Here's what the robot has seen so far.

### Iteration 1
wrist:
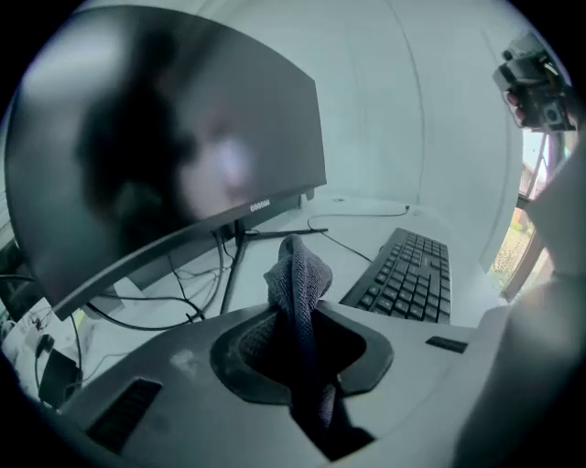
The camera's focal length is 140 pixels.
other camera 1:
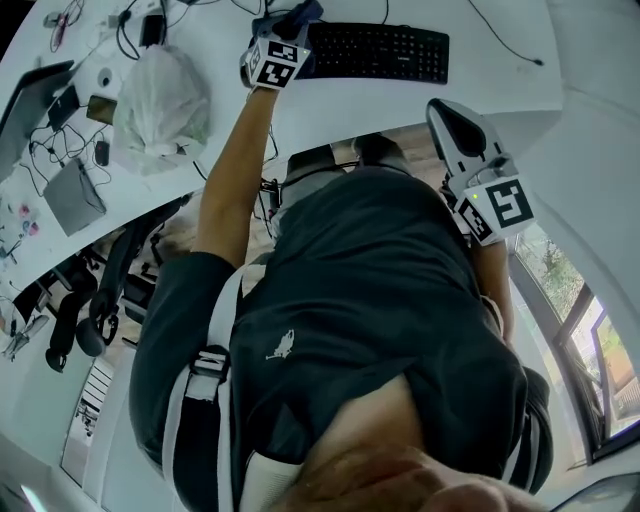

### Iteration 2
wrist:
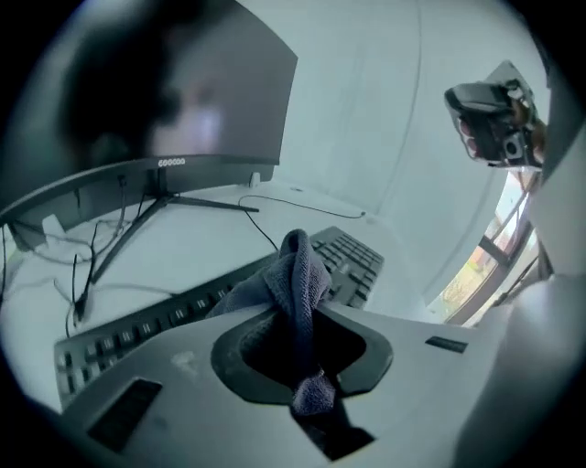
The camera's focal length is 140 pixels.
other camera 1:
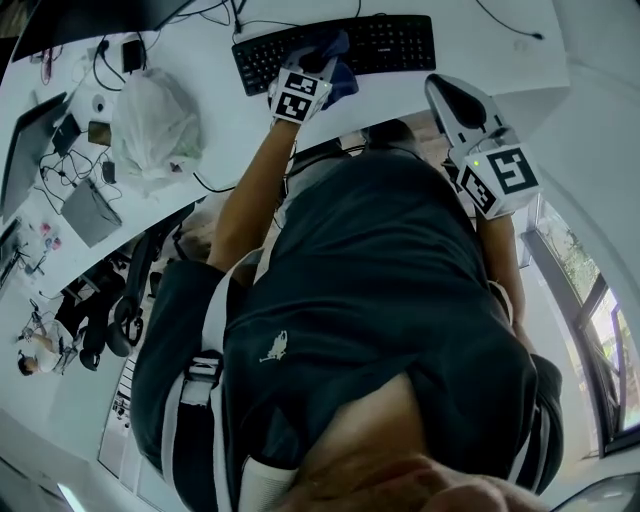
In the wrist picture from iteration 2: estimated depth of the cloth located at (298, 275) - 0.093 m
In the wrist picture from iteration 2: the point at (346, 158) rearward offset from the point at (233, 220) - 0.355 m
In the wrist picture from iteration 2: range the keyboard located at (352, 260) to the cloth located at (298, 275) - 0.150 m
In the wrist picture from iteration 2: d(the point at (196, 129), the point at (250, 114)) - 0.130 m
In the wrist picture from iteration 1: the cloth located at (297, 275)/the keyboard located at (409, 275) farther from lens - the keyboard
